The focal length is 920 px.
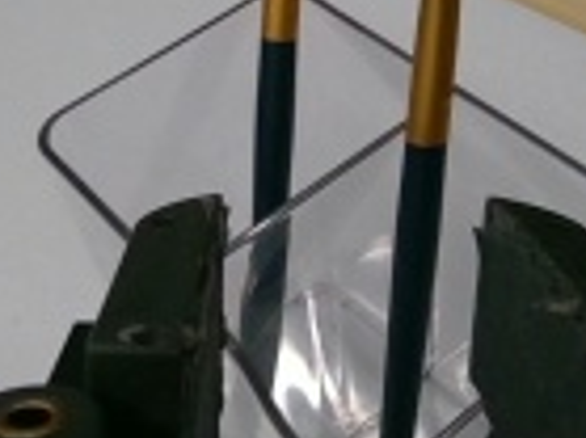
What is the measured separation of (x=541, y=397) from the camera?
0.084 metres

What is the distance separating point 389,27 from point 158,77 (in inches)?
6.75

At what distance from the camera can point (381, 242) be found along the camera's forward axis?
0.583 feet

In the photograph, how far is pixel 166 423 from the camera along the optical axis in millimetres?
72

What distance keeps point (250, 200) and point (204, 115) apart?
0.027 metres

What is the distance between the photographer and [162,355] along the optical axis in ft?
0.233

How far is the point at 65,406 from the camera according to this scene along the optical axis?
0.069 metres

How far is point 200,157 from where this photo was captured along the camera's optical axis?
19.4 cm

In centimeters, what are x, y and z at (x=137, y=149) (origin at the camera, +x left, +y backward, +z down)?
(3.1, -17.9, -1.4)

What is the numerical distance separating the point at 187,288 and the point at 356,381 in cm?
15.5

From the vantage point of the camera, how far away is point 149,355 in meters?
0.071

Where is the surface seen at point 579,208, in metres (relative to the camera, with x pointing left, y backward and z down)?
(-0.046, -0.150, -0.002)

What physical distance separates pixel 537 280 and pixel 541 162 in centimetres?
6.9

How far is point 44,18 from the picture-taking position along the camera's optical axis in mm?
354

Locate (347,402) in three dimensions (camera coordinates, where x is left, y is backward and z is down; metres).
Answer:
(-0.013, -0.224, 0.044)

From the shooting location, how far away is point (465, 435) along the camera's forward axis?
14.2cm
